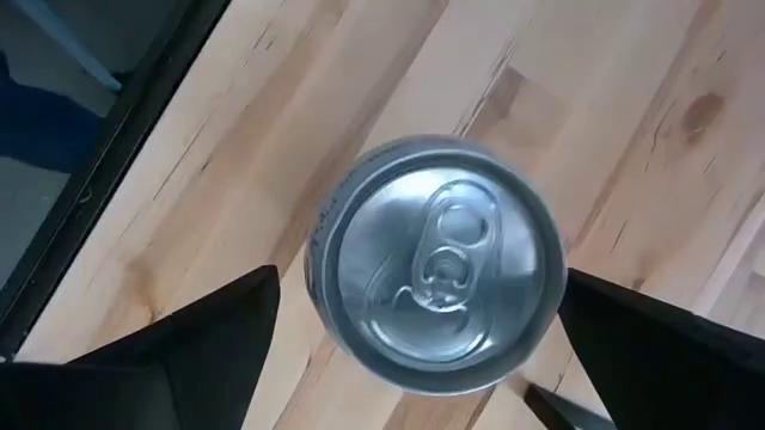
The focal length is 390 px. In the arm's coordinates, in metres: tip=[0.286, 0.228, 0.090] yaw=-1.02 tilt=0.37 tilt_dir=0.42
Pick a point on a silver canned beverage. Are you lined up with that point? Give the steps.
Silver canned beverage: at (436, 264)
Spot straight below the gripper: (427, 280)
Error right in the picture ≈ 0.000 m
Error up in the picture ≈ 0.007 m
Picture right, in the arm's axes = (cos(yaw), sin(yaw)) = (cos(-1.02), sin(-1.02)) = (0.523, -0.852)
Picture up, in the arm's axes = (-sin(yaw), cos(yaw)) = (0.852, 0.523)
Move = error right × picture right + error up × picture up = 0.000 × (0.523, -0.852) + 0.007 × (0.852, 0.523) = (0.006, 0.004) m
New position = tip + move = (0.286, 0.228) + (0.006, 0.004) = (0.292, 0.232) m
Length of the move = √(0.006² + 0.004²) = 0.007 m
Lined up (within 0.02 m)? 0.007 < 0.02, so yes
